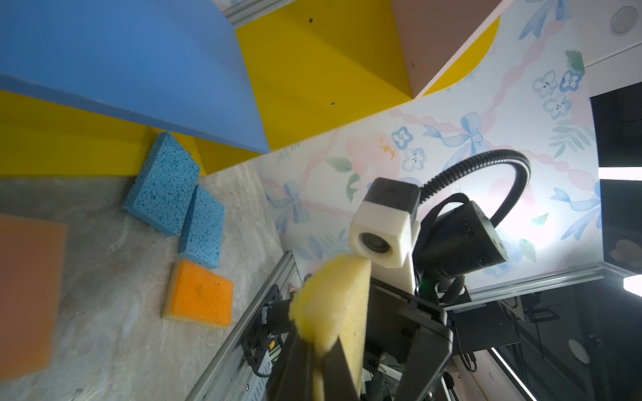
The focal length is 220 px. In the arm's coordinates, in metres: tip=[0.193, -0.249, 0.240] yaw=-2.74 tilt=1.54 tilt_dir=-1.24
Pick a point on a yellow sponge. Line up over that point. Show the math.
Yellow sponge: at (337, 320)
Spot straight below the gripper: left of the picture
Offset right in the picture: about -0.012 m (as if seen from straight overhead; perspective puts the point's pixel right of the landing spot)
Offset up in the picture: about -0.005 m
Picture right, in the arm's axes = (cos(yaw), sin(yaw)) = (cos(-2.74), sin(-2.74)) = (-0.920, -0.391)
Picture up, in the arm's axes = (-sin(yaw), cos(yaw)) = (0.391, -0.920)
Move = offset right * picture right + offset up * picture up = -0.012 * (-0.920, -0.391) + (-0.005) * (0.391, -0.920) = (0.009, 0.009) m
Target = tip + move = (0.193, -0.249) + (0.009, 0.009) = (0.202, -0.240) m
Length of the move = sqrt(0.009^2 + 0.009^2) = 0.013 m
Lined up before moving (within 0.02 m)? 0.013 < 0.02, so yes
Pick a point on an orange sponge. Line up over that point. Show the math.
Orange sponge: at (199, 291)
Spot straight below the gripper: left of the picture
Offset right in the picture: about 0.102 m
Offset up in the picture: about 0.164 m
Picture right, in the arm's axes = (cos(yaw), sin(yaw)) = (cos(-2.74), sin(-2.74)) = (-0.920, -0.391)
Picture up, in the arm's axes = (-sin(yaw), cos(yaw)) = (0.391, -0.920)
Move = offset right * picture right + offset up * picture up = 0.102 * (-0.920, -0.391) + 0.164 * (0.391, -0.920) = (-0.030, -0.191) m
Target = tip + move = (0.193, -0.249) + (-0.030, -0.191) = (0.163, -0.440) m
Length of the move = sqrt((-0.030)^2 + (-0.191)^2) = 0.193 m
Lined up before moving (within 0.02 m)? 0.193 >= 0.02, so no
